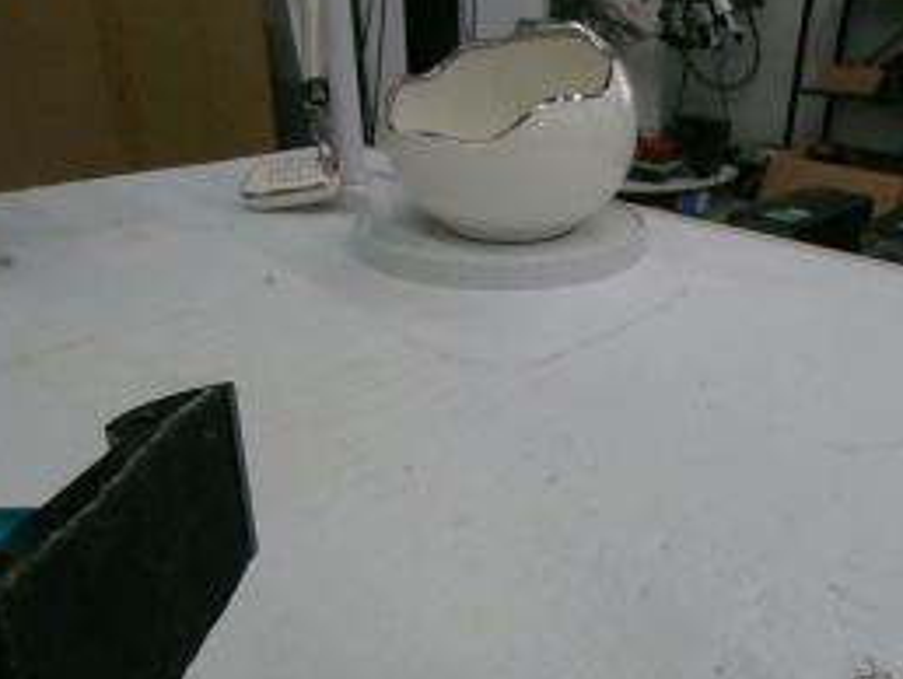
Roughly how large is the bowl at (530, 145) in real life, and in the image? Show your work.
Actual span ≈ 12.5 cm
Opposite edges: (399, 184), (630, 94)
Span in pixels = √((630 − 399)² + (184 − 94)²) = 248 px
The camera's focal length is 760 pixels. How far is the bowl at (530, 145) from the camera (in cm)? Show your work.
Depth = focal length × actual span ÷ span in pixels = 760 × 12.5 ÷ 248 = 38.3 cm
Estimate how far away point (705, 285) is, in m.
0.39
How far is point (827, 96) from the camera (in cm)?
290.3
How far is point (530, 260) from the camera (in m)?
0.38
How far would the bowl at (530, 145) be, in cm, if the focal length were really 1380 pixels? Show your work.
Depth = focal length × actual span ÷ span in pixels = 1380 × 12.5 ÷ 248 = 69.6 cm
